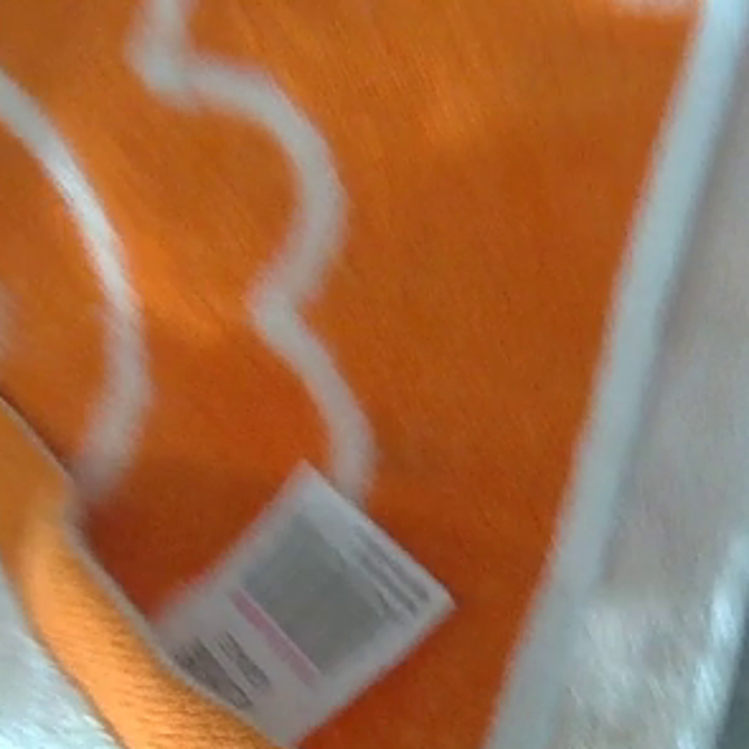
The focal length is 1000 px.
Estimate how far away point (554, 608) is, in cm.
13.9
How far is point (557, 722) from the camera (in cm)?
13.8
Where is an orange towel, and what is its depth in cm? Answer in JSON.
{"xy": [41, 201], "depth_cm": 15.7}
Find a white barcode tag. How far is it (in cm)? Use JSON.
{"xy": [318, 603], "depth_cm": 14.4}
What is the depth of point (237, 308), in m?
0.149
